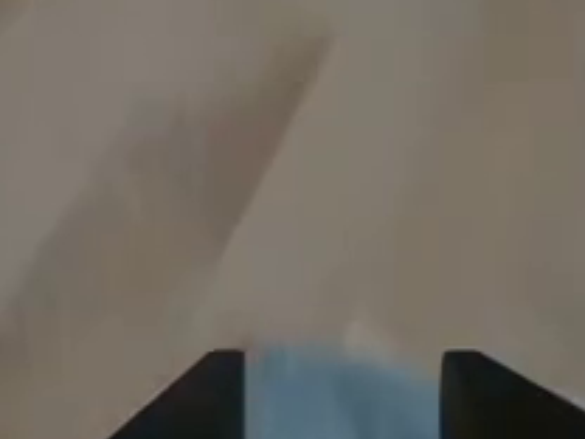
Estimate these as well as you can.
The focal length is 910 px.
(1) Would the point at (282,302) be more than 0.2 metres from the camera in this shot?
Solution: yes
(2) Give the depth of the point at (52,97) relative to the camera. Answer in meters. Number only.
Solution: 0.245
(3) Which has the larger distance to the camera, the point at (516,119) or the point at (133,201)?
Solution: point at (516,119)
